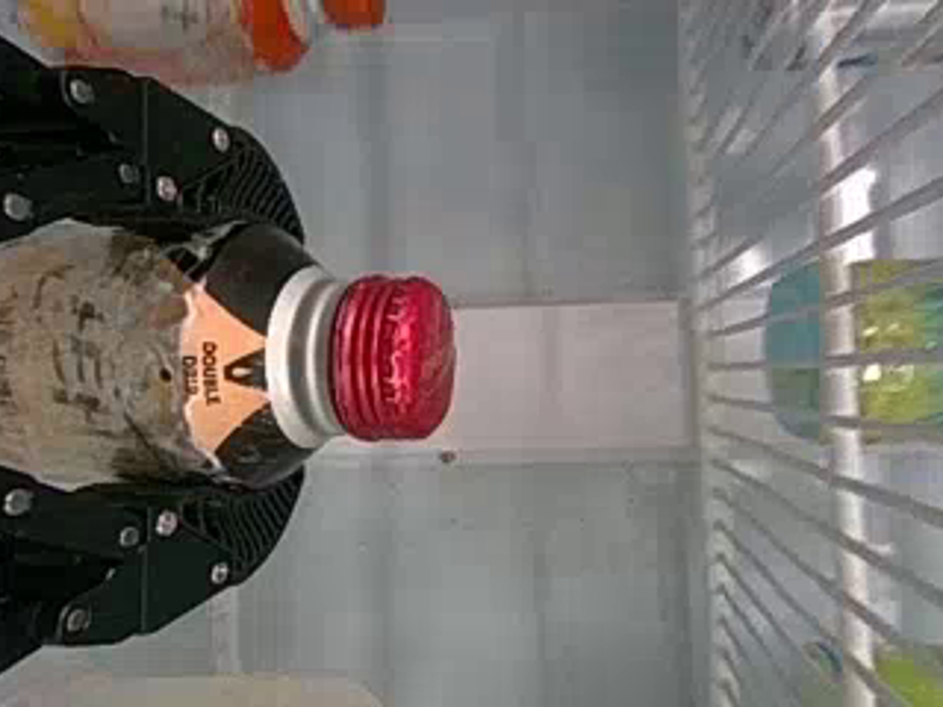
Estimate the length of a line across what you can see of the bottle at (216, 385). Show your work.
Real size ≈ 5.7 cm
Opposite edges: (216, 231), (216, 478)
Apparent size = 478 − 231 = 247 px
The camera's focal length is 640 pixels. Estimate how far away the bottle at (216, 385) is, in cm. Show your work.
Depth = focal length × real size ÷ apparent size = 640 × 5.7 ÷ 247 = 14.8 cm
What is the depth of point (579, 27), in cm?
37.4
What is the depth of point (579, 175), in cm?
37.7
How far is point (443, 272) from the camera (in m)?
0.39
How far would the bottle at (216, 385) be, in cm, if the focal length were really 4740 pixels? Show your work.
Depth = focal length × real size ÷ apparent size = 4740 × 5.7 ÷ 247 = 109.4 cm
